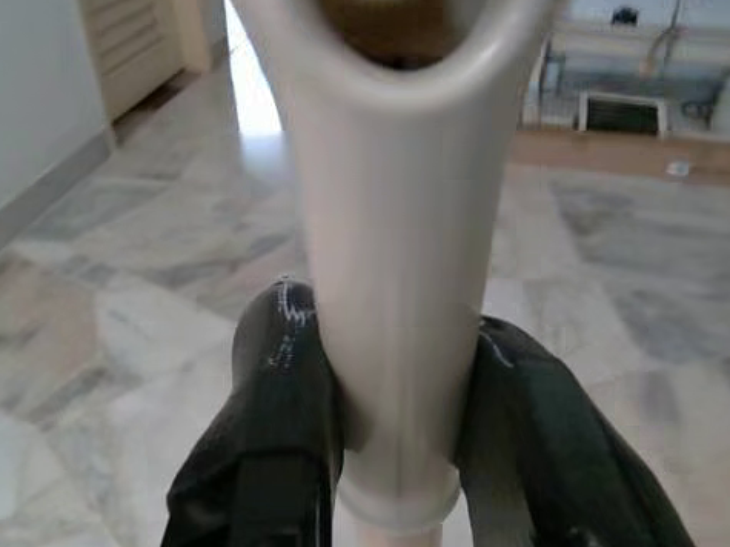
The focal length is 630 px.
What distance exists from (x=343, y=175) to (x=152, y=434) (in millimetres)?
1015

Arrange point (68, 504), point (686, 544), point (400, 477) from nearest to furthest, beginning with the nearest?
1. point (686, 544)
2. point (400, 477)
3. point (68, 504)

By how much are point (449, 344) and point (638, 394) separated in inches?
43.95

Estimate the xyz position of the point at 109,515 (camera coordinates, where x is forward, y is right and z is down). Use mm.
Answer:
(870, -363, 344)

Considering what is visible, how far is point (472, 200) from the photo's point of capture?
0.213 feet

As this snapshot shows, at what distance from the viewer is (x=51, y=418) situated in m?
1.005

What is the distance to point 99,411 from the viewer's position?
3.345 ft

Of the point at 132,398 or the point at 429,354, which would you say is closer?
the point at 429,354

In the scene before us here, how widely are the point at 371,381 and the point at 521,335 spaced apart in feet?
0.083

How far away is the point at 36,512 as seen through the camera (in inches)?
34.25

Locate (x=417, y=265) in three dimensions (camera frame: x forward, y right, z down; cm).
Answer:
(6.7, 0.5, -0.1)

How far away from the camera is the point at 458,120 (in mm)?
59

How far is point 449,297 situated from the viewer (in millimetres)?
72

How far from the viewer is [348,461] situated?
93 millimetres

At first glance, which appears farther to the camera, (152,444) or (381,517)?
(152,444)

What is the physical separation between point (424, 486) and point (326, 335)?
0.034 metres

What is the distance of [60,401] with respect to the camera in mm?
1034

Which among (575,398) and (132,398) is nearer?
(575,398)

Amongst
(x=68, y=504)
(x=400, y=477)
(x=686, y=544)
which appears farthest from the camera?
(x=68, y=504)

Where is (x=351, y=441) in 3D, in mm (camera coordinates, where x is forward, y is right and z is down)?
(89, -2, 24)

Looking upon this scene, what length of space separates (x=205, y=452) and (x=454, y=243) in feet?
0.116

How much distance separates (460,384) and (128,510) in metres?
0.924

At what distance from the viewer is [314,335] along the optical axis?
0.084m
